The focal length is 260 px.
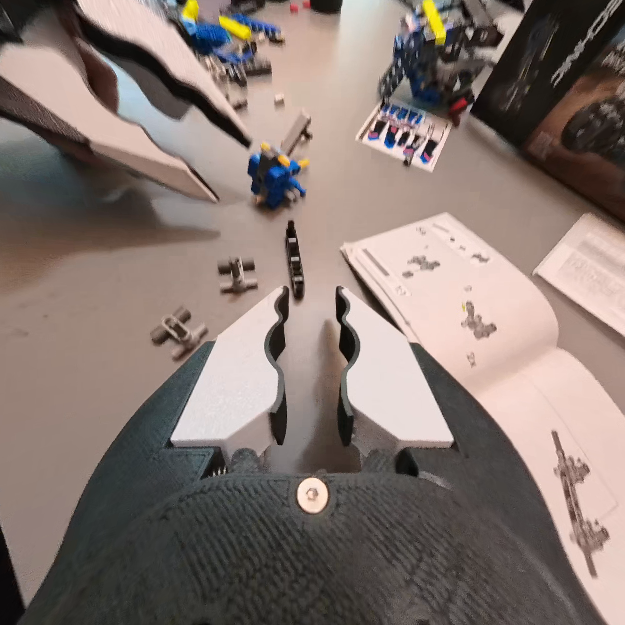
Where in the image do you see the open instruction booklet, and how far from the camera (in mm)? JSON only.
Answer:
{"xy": [473, 338], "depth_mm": 160}

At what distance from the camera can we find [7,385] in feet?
0.455

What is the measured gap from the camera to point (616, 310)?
0.633ft

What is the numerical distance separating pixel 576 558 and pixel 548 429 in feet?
0.195

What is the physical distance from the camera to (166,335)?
154 millimetres

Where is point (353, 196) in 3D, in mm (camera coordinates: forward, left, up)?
(221, -34, 98)

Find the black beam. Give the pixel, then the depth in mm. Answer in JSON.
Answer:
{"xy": [293, 260], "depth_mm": 180}

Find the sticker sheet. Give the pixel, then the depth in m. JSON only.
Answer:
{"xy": [404, 137], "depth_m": 0.259}

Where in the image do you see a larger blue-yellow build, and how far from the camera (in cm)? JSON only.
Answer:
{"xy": [429, 57], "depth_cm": 24.8}

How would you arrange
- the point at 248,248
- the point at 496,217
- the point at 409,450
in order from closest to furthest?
the point at 409,450 → the point at 248,248 → the point at 496,217

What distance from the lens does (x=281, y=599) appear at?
38 millimetres

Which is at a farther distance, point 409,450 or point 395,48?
point 395,48

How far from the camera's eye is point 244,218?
0.200m

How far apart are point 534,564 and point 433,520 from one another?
0.058 feet

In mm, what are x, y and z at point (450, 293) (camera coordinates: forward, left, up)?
(174, -91, 13)

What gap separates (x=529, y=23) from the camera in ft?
0.706

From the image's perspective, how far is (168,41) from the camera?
5.63 inches

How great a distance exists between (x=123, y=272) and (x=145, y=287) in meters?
0.019

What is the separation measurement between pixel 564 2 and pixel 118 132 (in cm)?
32.6

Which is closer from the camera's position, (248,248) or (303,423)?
(303,423)

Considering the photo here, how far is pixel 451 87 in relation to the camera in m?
0.282
